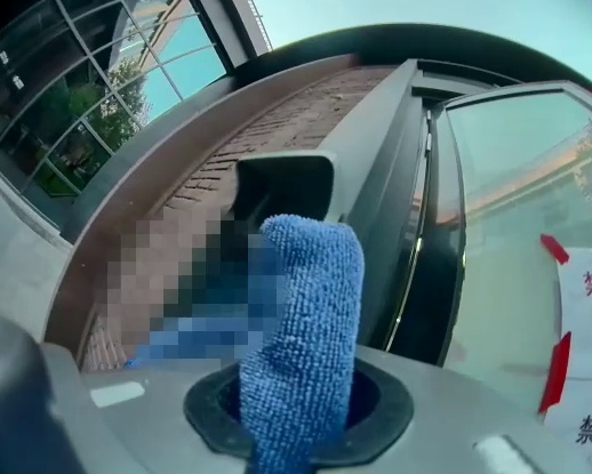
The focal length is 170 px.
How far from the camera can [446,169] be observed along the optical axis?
38.3cm

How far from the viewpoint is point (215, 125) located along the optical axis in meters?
0.913

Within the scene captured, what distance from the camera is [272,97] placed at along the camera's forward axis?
1.164m

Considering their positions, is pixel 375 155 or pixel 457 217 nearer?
pixel 375 155

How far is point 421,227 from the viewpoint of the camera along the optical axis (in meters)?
0.328

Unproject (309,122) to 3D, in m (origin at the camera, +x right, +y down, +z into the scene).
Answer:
(0.058, -0.549, 0.758)

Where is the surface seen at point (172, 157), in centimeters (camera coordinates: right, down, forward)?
(-65.1, -43.3, 77.5)

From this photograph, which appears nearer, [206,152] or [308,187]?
[308,187]

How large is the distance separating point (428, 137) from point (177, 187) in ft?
3.738

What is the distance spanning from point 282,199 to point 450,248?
0.328m

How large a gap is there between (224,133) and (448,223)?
1191mm

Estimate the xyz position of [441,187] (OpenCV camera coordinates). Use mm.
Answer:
(373, -136, 361)

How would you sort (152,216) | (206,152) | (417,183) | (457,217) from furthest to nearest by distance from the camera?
(206,152), (152,216), (417,183), (457,217)

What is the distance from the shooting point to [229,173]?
2.206 ft

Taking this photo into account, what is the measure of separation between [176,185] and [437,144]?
1157 mm

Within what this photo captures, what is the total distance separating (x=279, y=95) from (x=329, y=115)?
0.776 metres

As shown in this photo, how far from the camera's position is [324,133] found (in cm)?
63.8

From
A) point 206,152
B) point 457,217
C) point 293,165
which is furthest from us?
point 206,152

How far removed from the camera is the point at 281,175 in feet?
0.592

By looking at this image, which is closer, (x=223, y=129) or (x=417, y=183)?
(x=417, y=183)

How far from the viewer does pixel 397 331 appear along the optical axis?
0.231 m

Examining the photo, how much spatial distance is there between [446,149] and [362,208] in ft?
1.711

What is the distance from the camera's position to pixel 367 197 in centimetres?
22.1
